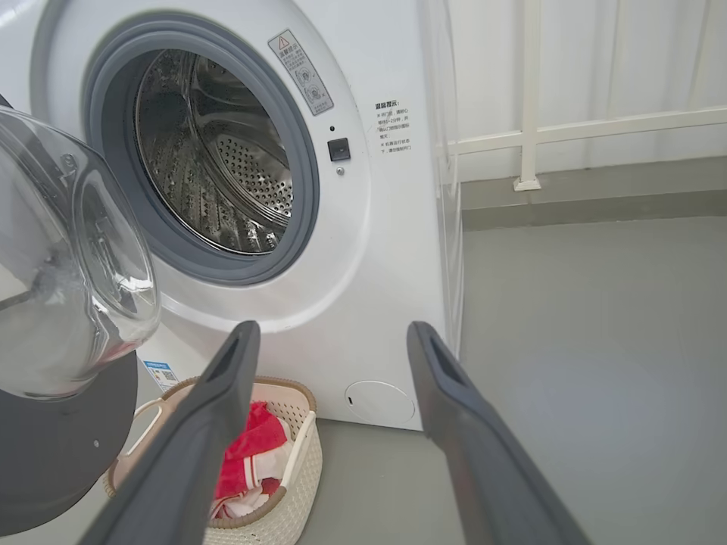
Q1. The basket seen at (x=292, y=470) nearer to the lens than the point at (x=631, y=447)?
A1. yes

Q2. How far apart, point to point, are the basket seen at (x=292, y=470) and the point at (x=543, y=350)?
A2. 51.4 cm

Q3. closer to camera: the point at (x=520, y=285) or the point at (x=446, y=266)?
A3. the point at (x=446, y=266)

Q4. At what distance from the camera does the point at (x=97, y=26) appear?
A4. 35.4 cm

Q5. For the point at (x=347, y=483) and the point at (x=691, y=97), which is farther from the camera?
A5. the point at (x=691, y=97)

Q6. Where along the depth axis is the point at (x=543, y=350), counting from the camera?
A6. 71.6 cm

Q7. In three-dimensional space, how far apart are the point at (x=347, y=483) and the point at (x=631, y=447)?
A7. 39.4 cm

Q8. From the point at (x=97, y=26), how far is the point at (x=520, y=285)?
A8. 89.3 cm

